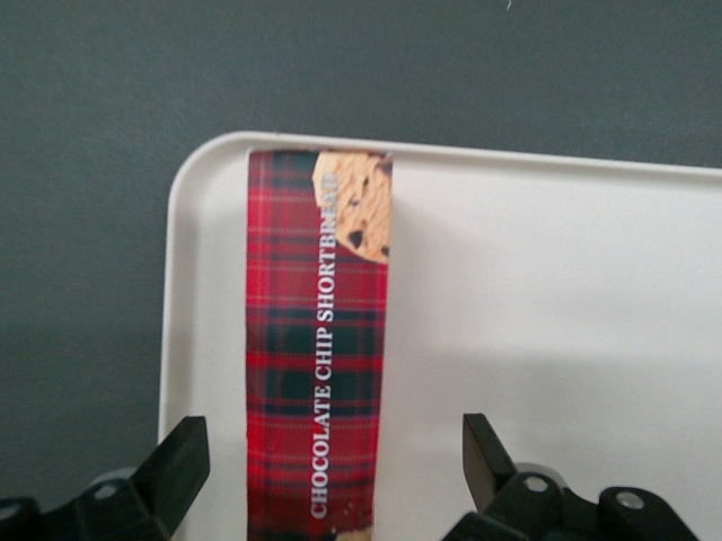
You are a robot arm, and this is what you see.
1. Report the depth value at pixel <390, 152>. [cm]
19.7 centimetres
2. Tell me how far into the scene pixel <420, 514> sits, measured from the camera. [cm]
20.7 centimetres
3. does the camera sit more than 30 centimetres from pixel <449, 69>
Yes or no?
No
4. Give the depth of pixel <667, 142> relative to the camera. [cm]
20.4 centimetres
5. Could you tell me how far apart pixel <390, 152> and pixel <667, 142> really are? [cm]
13.1 centimetres
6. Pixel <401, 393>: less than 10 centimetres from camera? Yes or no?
No
